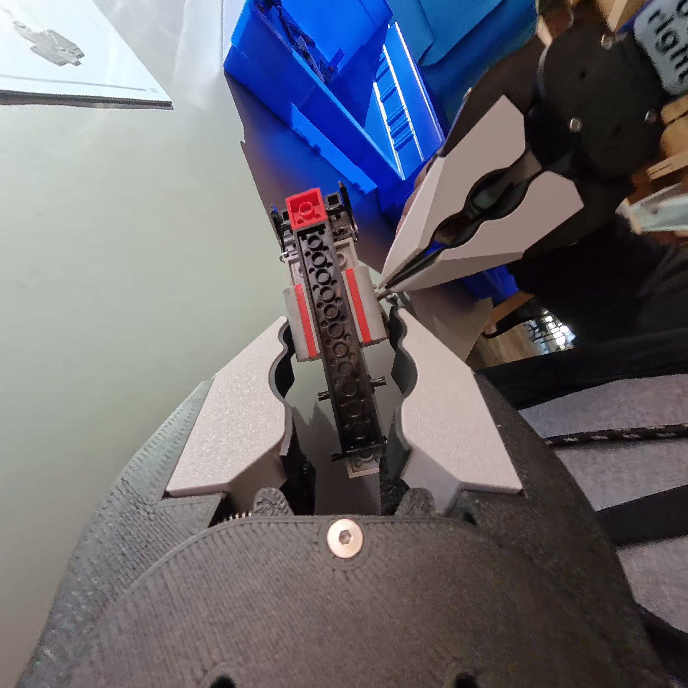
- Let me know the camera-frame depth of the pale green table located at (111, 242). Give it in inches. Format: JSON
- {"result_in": 4.9}
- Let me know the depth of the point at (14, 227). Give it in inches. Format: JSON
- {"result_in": 4.0}
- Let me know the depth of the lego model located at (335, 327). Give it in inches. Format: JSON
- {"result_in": 4.6}
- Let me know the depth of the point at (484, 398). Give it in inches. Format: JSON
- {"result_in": 3.3}
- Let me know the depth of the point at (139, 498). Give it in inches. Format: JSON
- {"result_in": 2.4}
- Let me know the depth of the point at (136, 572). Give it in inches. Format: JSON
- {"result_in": 2.0}
